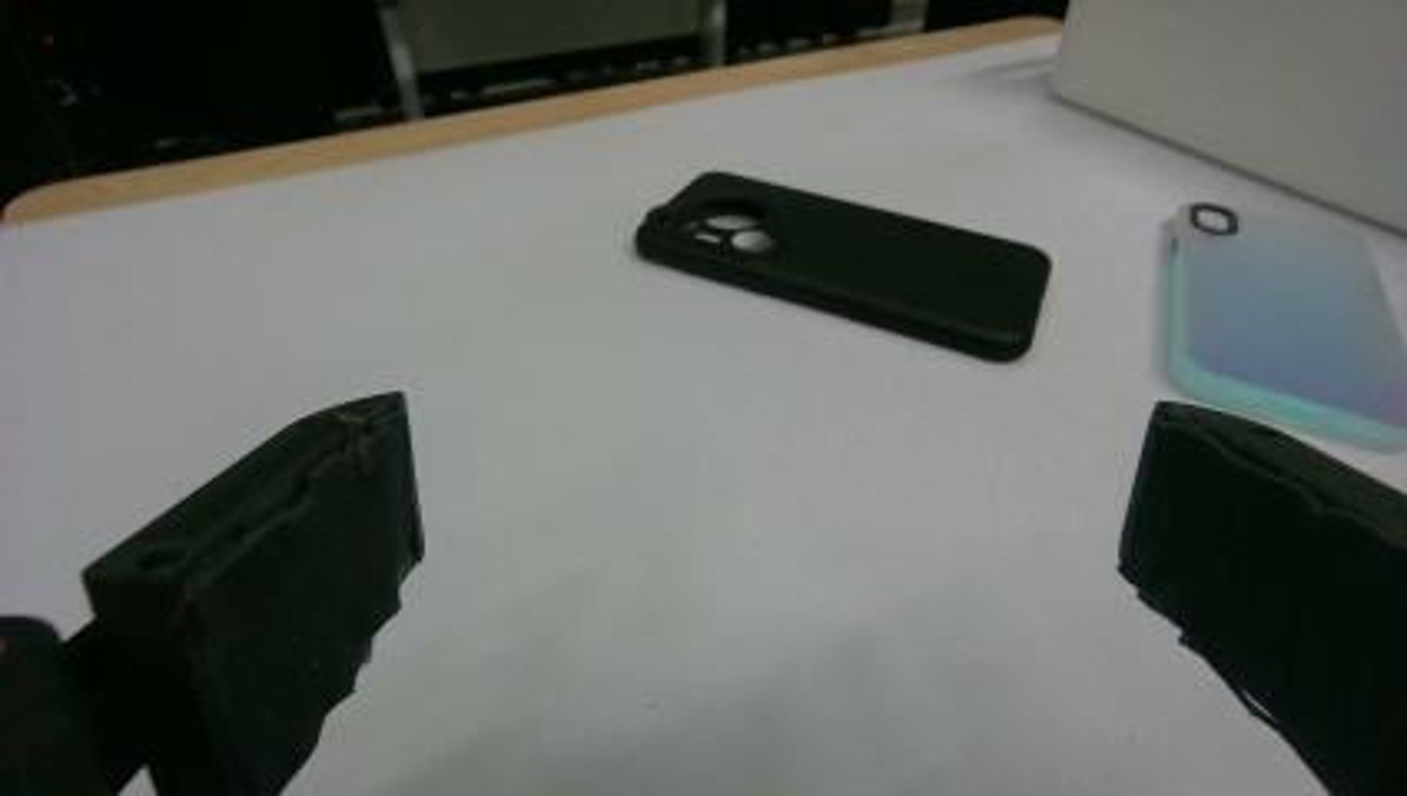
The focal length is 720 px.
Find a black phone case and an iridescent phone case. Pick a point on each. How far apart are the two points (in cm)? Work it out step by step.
Black phone case: at (940, 283), depth ≈ 28.2 cm
Iridescent phone case: at (1285, 353), depth ≈ 26.9 cm
Gap in the image plane ≈ 12.9 cm
Depth gap = 28.2 − 26.9 = 1.3 cm
Distance = √(gap in the image plane² + depth gap²) = √(12.9² + 1.3²) = 13.0 cm
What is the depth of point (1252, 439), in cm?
7.6
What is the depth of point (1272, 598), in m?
0.071
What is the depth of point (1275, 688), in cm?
7.1
